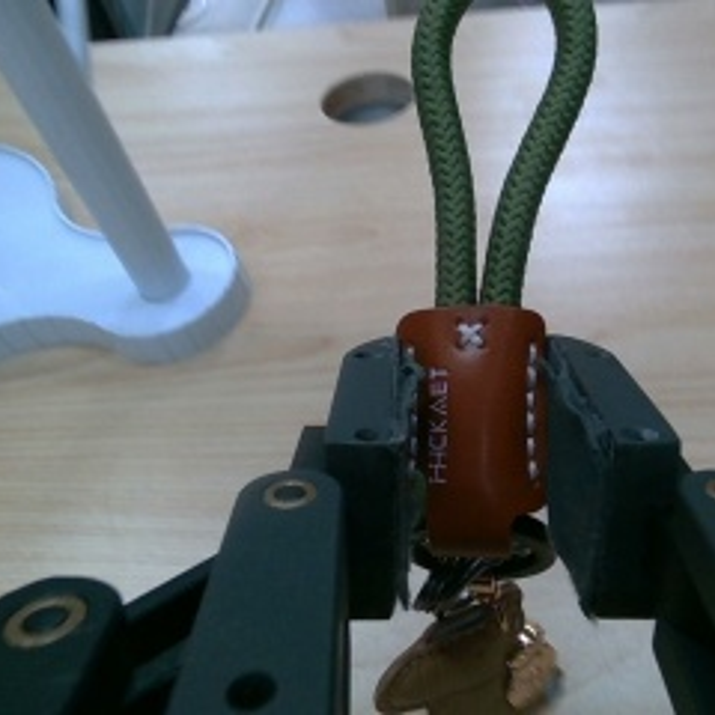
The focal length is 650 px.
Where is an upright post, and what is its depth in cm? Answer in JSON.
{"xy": [72, 153], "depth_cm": 19.3}
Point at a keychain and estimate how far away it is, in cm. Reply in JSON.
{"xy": [469, 427], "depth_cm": 8.8}
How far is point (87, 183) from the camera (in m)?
0.202
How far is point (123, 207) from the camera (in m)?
0.212
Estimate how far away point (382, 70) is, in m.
0.352
